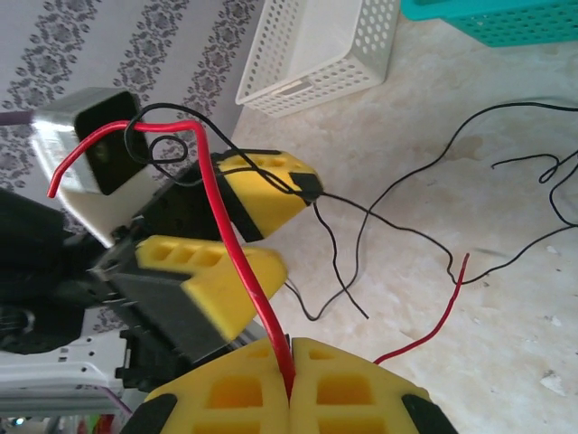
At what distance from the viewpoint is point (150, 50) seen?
2.276ft

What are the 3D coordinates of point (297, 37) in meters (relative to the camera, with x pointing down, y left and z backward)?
(-0.347, -0.016, -0.670)

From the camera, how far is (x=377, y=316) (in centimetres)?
36.8

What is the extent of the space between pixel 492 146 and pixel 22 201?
37.6 cm

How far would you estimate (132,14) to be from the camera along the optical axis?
0.663 metres

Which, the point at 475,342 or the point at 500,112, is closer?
the point at 475,342

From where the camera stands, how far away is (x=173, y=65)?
0.725 m

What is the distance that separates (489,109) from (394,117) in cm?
11.5

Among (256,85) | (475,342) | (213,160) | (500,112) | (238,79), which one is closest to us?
(213,160)

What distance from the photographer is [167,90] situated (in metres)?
0.727

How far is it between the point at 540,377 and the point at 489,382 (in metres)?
0.036

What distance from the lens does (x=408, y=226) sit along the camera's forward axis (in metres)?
0.374

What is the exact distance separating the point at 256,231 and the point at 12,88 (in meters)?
0.602

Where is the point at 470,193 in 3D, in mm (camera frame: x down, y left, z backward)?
(-25, -172, -335)

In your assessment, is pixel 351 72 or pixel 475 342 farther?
pixel 351 72

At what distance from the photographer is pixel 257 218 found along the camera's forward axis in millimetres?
229

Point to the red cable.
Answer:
[230, 245]

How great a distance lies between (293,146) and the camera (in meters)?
0.576
